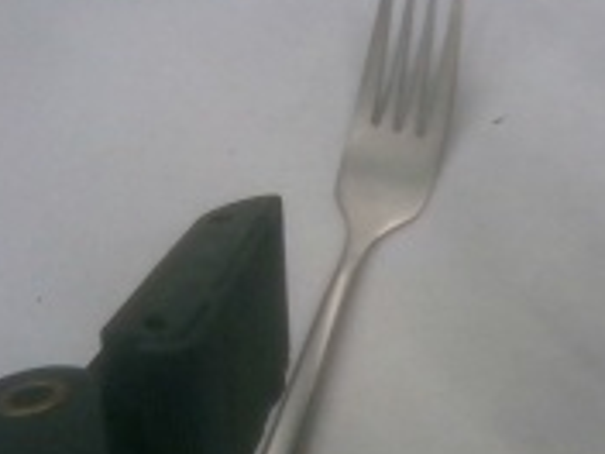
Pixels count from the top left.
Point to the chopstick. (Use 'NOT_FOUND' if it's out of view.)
NOT_FOUND
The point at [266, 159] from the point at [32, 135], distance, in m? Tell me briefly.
Around 0.066 meters.
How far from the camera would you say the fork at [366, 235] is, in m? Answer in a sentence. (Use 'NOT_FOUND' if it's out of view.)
It's roughly 0.176 meters from the lens.
